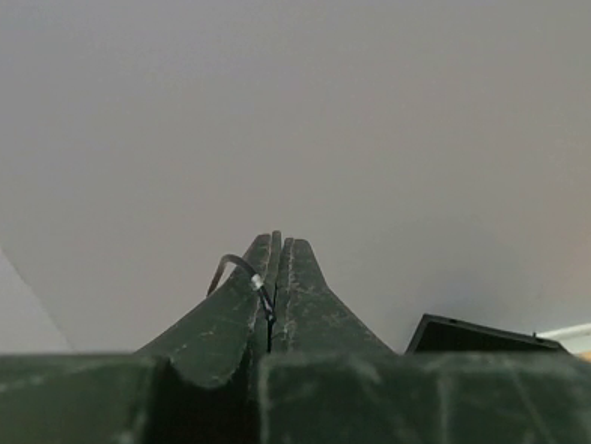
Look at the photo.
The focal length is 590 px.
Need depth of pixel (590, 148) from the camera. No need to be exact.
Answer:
Close to 54 cm.
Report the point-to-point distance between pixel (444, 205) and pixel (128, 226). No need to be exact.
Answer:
roughly 30 cm
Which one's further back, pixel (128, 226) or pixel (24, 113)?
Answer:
Pixel (128, 226) sits farther back.
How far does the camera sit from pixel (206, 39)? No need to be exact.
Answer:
Somewhere near 46 cm.
